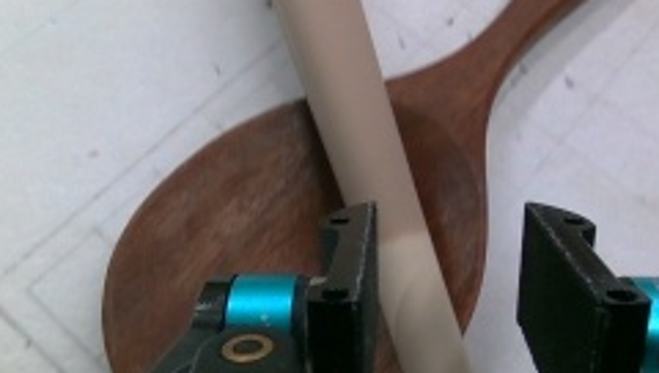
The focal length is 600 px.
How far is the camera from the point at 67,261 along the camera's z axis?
0.14 meters

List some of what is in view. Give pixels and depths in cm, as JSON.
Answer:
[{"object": "beige handle", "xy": [361, 143], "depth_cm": 11.1}]

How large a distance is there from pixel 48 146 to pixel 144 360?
67 mm

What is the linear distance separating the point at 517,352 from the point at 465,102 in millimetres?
62

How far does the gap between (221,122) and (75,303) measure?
0.06 meters

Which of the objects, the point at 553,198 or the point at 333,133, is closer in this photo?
the point at 333,133

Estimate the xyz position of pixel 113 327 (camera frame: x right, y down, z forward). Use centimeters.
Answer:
(-4.3, 2.9, 12.4)

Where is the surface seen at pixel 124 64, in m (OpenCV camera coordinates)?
(-0.054, -0.033, 0.169)

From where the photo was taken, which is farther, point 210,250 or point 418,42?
point 418,42

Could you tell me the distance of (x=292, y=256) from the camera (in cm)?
13.3

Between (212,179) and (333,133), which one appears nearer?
(333,133)

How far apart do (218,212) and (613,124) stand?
0.11 m

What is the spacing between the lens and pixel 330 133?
0.12 meters

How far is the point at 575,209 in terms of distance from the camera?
15.0 cm

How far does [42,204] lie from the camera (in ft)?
0.50

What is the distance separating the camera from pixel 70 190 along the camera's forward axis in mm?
153

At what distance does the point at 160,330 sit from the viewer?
0.12 meters

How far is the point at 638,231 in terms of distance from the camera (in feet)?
0.48
